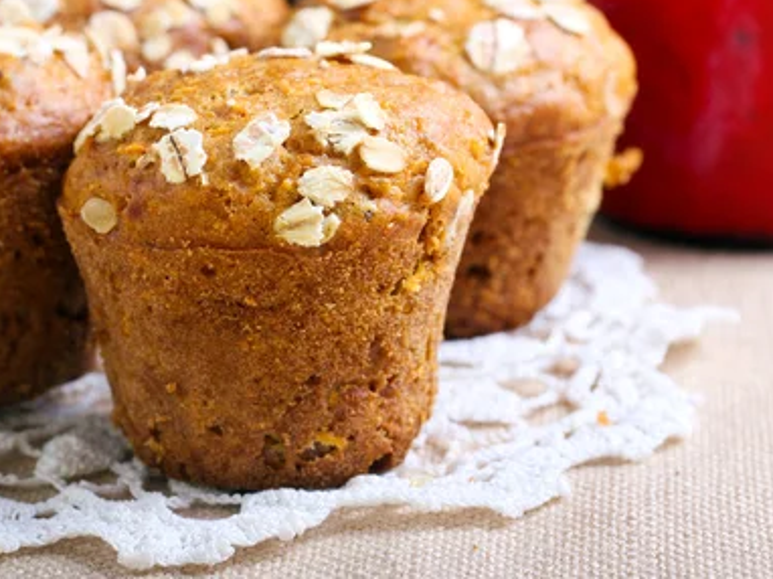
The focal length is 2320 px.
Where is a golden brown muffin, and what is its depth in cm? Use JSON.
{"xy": [276, 262], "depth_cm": 34.5}
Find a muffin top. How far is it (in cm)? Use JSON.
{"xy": [280, 156], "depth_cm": 34.9}
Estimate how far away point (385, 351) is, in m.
0.360
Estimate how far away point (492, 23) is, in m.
0.405
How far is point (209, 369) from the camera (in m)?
0.355
